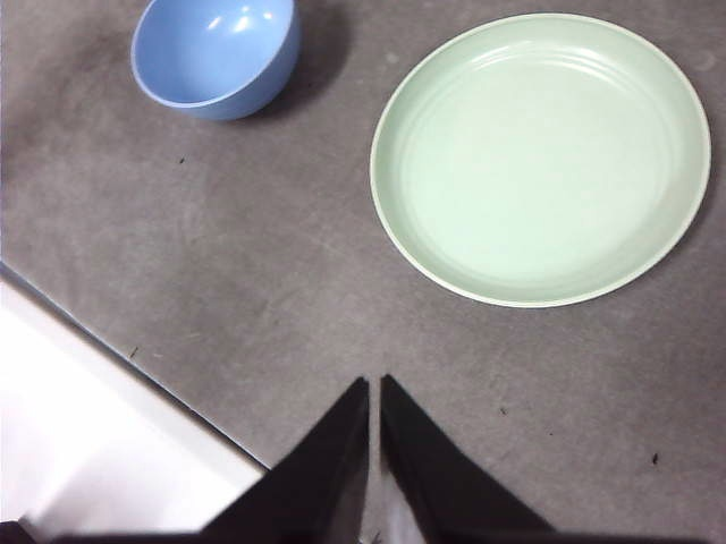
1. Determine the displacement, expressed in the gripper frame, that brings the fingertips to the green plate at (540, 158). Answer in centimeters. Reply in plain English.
In the tool frame, the green plate is offset from the fingertips by 11.1cm to the right, 1.9cm up and 24.0cm forward.
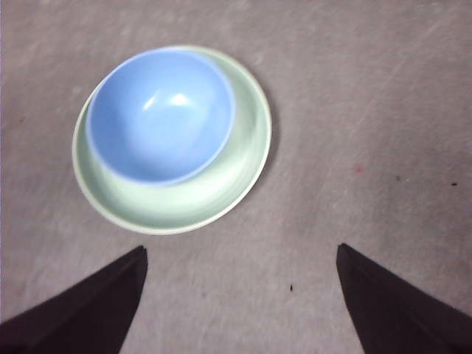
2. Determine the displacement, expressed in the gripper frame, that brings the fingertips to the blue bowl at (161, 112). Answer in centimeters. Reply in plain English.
In the tool frame, the blue bowl is offset from the fingertips by 9.1cm to the left, 0.4cm up and 26.9cm forward.
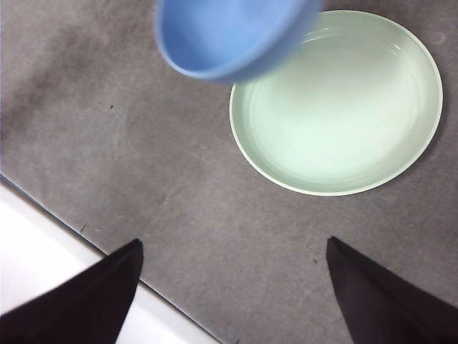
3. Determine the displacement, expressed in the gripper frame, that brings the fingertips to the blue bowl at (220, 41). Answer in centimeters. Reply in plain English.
In the tool frame, the blue bowl is offset from the fingertips by 1.4cm to the left, 7.6cm up and 22.8cm forward.
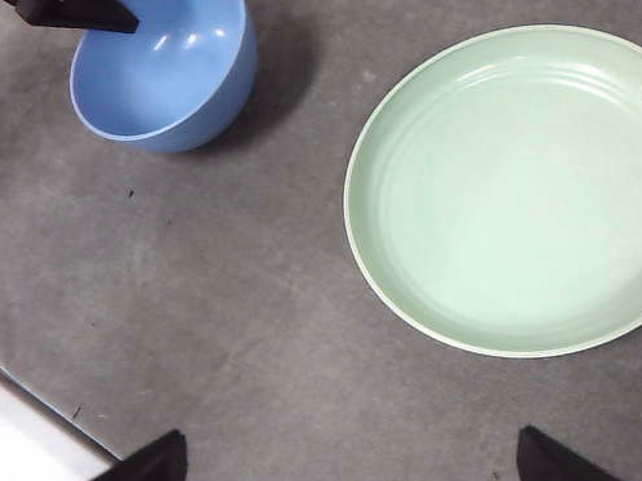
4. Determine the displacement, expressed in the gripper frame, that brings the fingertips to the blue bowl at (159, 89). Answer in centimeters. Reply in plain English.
In the tool frame, the blue bowl is offset from the fingertips by 14.3cm to the left, 6.6cm up and 35.7cm forward.
